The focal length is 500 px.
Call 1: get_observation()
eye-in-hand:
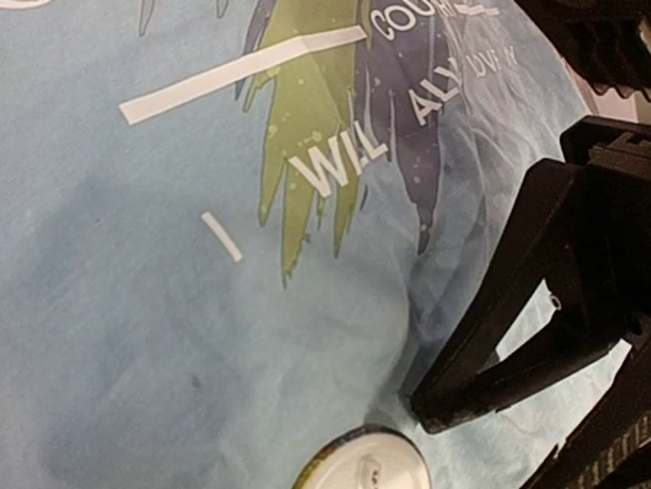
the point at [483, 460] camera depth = 13.9 cm
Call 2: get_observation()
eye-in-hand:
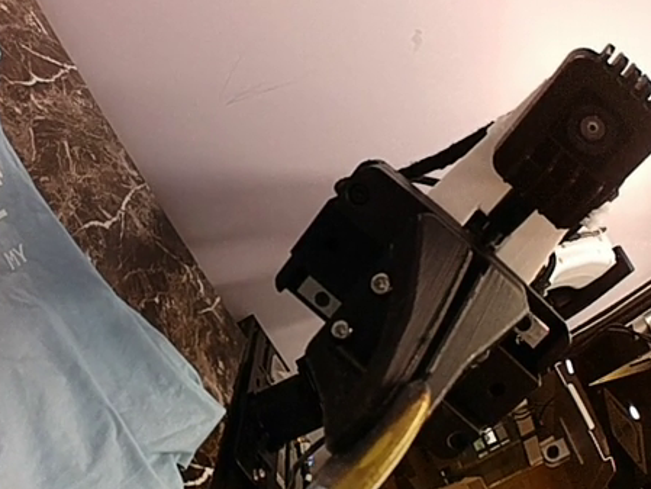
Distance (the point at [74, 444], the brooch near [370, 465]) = 20.1 cm
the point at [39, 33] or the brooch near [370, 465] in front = The brooch near [370, 465]
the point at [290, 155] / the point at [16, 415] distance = 49.9 cm
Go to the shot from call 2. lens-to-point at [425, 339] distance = 11.9 cm
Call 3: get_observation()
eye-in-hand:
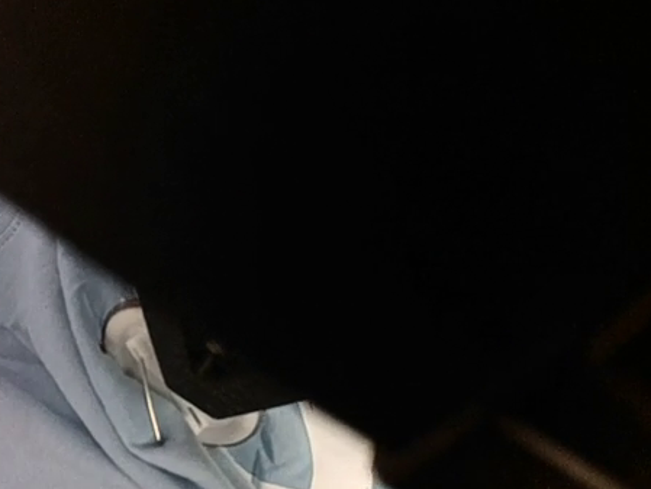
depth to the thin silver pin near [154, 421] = 13.4 cm
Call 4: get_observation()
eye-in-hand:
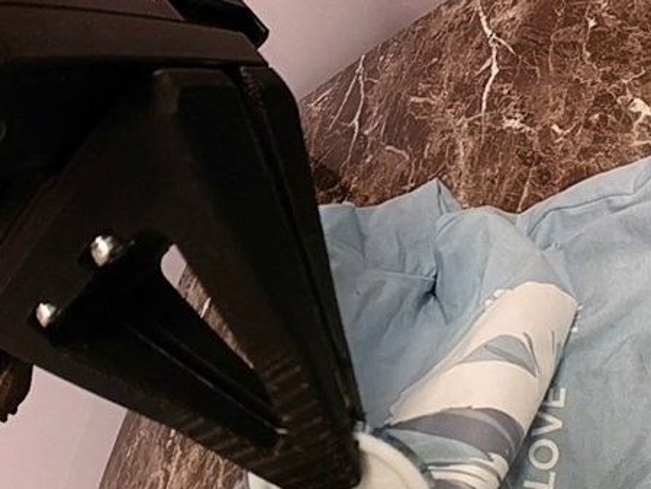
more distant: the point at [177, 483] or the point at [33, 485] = The point at [33, 485]
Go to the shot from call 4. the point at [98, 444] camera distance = 57.3 cm
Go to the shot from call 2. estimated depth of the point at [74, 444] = 22.0 cm
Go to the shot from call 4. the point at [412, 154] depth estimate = 37.7 cm
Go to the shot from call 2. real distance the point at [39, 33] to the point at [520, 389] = 58.3 cm
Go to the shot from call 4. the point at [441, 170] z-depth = 33.7 cm
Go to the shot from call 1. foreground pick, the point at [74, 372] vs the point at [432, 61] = The point at [74, 372]
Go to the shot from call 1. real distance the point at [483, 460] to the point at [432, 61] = 14.1 cm
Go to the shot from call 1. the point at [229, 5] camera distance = 11.2 cm
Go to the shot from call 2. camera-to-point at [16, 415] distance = 20.0 cm
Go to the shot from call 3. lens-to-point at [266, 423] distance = 15.7 cm
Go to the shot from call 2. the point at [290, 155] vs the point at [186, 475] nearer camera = The point at [186, 475]
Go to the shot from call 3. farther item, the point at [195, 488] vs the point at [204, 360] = The point at [195, 488]
